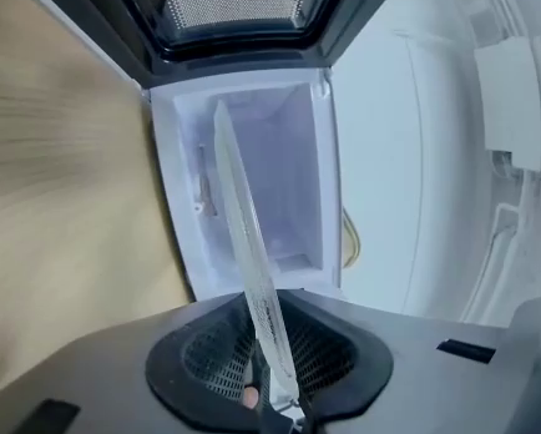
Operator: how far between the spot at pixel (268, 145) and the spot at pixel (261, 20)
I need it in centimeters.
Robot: 32.9 centimeters
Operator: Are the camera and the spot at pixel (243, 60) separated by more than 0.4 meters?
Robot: no
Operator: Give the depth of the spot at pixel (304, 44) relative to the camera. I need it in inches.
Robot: 5.7 inches
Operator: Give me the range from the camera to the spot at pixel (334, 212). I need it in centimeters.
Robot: 26.4 centimeters
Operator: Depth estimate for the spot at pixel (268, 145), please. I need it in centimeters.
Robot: 44.6 centimeters
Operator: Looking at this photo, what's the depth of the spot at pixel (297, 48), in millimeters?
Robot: 149 millimeters
